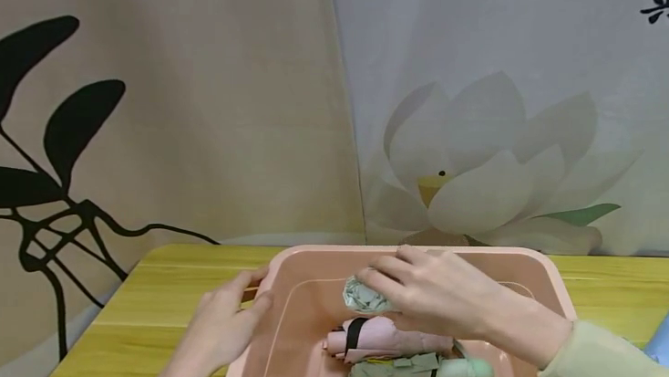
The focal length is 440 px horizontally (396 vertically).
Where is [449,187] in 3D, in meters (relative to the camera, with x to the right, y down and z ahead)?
(0.172, -0.003, 0.644)

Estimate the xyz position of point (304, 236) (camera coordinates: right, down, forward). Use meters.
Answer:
(-0.049, 0.092, 0.759)

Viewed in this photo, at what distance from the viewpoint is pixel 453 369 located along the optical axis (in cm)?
46.7

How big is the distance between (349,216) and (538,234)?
0.32m

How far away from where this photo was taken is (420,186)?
25.59 inches

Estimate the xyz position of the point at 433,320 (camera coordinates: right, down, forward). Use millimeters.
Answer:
(75, 112, 319)

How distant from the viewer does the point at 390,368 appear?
1.553 feet

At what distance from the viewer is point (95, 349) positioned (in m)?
0.61

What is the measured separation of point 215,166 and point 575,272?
597mm

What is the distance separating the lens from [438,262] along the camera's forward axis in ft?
1.09

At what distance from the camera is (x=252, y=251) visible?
0.80 metres

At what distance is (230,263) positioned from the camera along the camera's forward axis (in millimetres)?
774

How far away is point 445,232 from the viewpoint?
698 mm

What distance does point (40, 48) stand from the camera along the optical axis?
1.928ft
